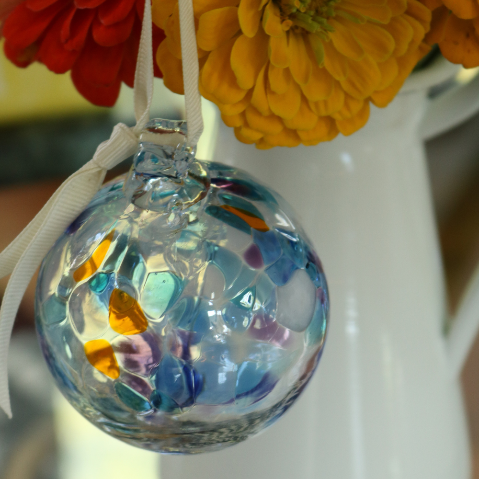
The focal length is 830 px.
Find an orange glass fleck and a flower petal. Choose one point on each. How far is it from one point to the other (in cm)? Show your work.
Orange glass fleck: at (94, 259), depth ≈ 22.6 cm
Flower petal: at (222, 75), depth ≈ 23.7 cm
Offset across the image ≈ 6.3 cm
Depth offset = 23.7 - 22.6 = 1.1 cm
Total distance = sqrt(offset across the image^2 + depth offset^2) = sqrt(6.3^2 + 1.1^2) = 6.4 cm
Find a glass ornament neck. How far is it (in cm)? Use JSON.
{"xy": [166, 173], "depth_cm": 21.9}
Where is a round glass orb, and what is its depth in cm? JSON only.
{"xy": [182, 302], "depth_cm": 21.9}
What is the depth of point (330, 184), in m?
0.314
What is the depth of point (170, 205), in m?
0.223
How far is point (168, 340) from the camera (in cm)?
21.9
